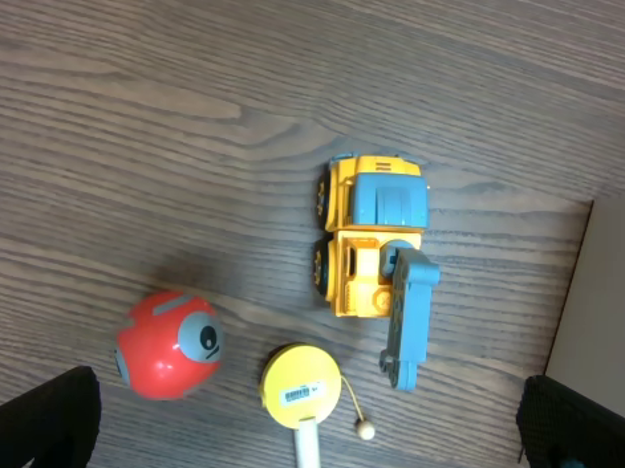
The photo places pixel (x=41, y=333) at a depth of 10.4 inches.
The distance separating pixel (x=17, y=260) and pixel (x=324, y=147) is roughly 8.1 inches.
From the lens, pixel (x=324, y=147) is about 11.4 inches away.
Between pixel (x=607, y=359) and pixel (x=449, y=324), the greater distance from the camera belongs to pixel (x=449, y=324).
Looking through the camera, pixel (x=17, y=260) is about 10.4 inches away.
